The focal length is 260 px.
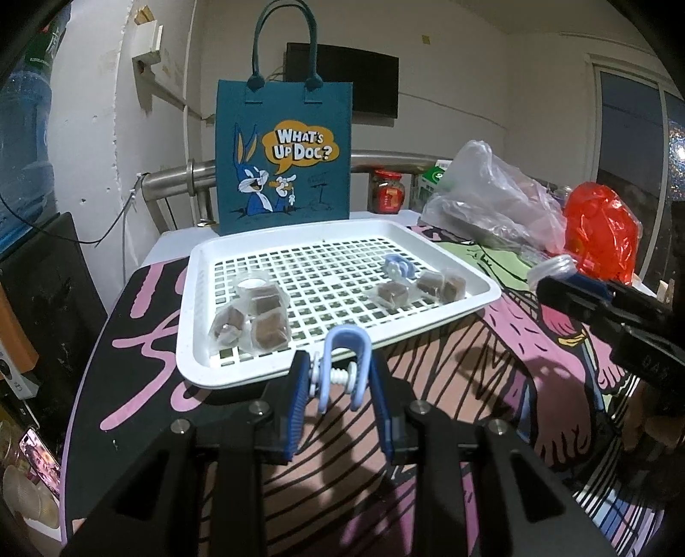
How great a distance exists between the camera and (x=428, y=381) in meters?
0.196

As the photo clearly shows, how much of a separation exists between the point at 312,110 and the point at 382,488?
1.775ft

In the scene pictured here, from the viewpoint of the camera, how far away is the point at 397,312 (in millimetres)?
253

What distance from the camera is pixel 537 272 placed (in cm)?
13.6

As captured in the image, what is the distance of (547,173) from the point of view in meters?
1.696

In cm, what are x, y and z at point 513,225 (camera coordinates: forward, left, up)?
(42.2, -34.3, 12.6)

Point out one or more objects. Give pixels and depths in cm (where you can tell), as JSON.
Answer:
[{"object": "red jar", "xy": [388, 195], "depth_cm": 57.9}, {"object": "light blue clothes peg", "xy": [364, 357], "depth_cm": 11.4}, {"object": "clear plastic bag", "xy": [492, 202]}, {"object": "red plastic bag", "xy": [600, 236]}, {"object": "white slotted tray", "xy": [193, 334], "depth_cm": 17.8}]

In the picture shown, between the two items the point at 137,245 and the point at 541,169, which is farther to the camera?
the point at 541,169

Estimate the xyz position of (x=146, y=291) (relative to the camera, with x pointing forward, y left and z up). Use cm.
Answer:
(28.3, 25.9, -0.2)

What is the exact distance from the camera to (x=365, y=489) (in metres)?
0.122

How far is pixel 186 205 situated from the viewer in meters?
0.825

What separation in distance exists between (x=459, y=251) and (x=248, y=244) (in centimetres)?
34.6

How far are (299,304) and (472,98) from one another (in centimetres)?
247.6

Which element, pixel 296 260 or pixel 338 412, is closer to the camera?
pixel 338 412

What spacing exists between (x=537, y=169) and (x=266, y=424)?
111.44 inches

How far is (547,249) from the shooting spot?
383 millimetres

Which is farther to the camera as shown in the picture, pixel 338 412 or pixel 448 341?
pixel 448 341

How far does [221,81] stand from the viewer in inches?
11.98
